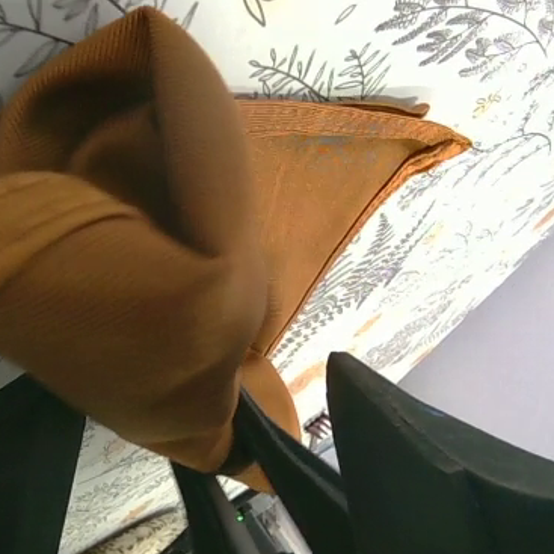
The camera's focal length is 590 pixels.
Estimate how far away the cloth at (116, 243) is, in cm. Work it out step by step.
Physical size ~ 5.2 cm
Edge pixels: (38, 378), (216, 73)
Size in pixels = sqrt((216 - 38)**2 + (378 - 73)**2) = 353 px
Depth = focal length * physical size / size in pixels = 590 * 5.2 / 353 = 8.7 cm
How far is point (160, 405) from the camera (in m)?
0.102
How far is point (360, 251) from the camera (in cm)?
23.3
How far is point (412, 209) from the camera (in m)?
0.234
